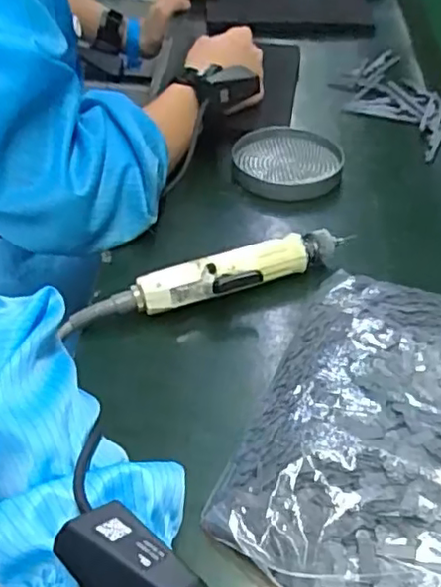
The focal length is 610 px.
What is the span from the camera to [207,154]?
730 millimetres

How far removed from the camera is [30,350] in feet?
1.05

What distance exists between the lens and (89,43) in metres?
1.02

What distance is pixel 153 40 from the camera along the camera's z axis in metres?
1.03

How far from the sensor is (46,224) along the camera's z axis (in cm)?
53.2

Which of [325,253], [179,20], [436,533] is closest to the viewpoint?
[436,533]

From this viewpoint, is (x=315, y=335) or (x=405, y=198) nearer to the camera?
(x=315, y=335)

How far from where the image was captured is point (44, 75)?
1.642 ft

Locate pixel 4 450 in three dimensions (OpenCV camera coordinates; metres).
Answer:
(-0.100, 0.075, 0.283)

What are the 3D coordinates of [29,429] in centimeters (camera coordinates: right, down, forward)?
(-8.8, 6.5, 28.2)

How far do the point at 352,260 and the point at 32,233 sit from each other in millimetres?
278

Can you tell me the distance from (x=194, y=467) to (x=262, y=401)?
7.3 cm

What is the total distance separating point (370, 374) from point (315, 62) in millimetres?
632

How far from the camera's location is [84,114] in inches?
22.61

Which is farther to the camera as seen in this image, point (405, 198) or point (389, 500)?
point (405, 198)

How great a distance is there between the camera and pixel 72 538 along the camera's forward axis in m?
0.23

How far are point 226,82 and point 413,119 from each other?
0.25m

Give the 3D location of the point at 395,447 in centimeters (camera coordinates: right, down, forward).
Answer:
(11.3, 10.0, 37.2)

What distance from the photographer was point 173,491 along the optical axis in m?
0.30

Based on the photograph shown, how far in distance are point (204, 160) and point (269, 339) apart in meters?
0.30

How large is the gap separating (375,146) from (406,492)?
48.1 centimetres

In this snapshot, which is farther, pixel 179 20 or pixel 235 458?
pixel 179 20

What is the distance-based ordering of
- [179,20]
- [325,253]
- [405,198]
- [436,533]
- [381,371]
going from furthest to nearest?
[179,20]
[405,198]
[325,253]
[381,371]
[436,533]
